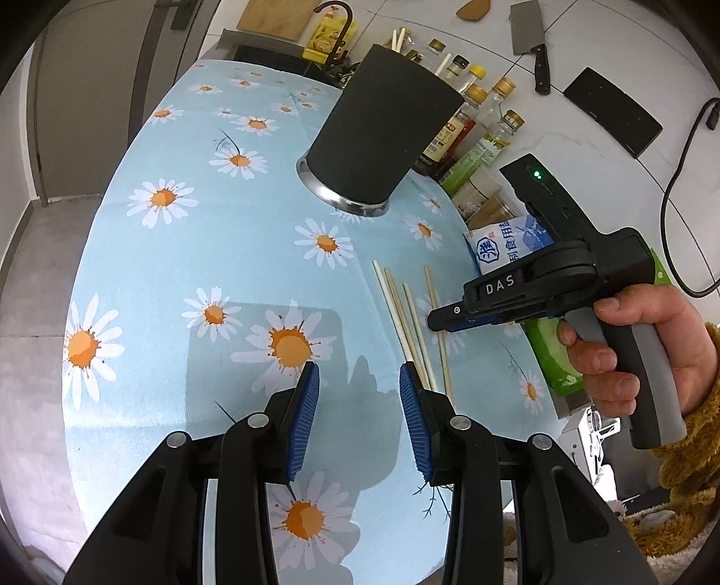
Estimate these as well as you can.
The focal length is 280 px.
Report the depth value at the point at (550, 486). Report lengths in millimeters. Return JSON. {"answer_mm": 46}
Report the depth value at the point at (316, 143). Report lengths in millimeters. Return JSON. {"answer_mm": 255}
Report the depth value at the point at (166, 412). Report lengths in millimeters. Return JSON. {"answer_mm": 109}
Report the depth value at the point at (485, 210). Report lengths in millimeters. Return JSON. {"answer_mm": 386}
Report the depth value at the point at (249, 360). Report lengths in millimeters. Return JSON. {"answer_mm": 150}
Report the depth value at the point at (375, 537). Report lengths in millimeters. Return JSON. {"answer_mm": 121}
